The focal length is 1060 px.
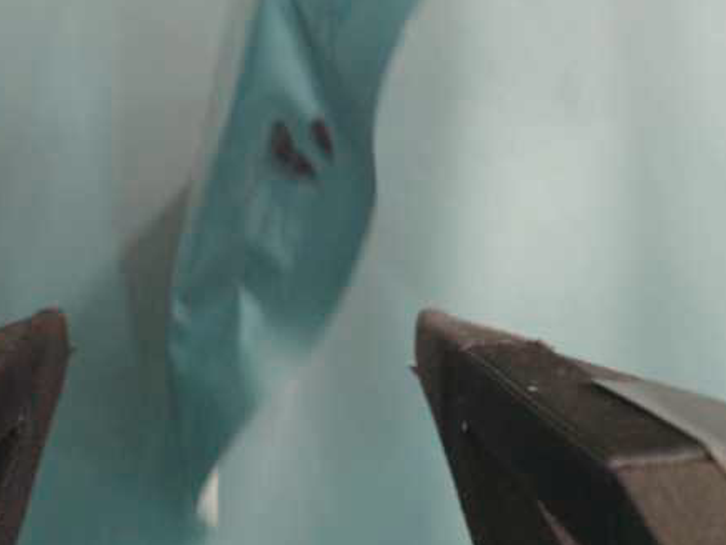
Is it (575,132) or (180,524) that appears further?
(575,132)

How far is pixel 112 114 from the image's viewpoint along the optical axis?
205 mm

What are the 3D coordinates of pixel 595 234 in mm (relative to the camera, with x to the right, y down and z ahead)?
(46, -8, 215)

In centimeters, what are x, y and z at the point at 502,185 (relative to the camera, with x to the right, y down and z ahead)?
(2.8, -1.7, 21.7)

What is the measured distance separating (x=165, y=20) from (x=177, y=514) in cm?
10.5

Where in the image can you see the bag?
[267,220]

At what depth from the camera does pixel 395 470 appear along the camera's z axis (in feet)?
0.592

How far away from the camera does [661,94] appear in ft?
0.790

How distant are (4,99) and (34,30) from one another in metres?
0.019

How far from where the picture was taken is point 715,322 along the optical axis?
211 millimetres

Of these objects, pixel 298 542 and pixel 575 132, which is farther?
pixel 575 132

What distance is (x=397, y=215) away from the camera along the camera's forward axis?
208 mm

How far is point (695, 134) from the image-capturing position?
0.776 ft

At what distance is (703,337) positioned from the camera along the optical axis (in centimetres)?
20.8

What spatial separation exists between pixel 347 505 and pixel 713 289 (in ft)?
0.292

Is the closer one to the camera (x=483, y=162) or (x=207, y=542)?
(x=207, y=542)

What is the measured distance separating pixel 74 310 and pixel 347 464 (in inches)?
2.17

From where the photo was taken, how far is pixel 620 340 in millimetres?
203
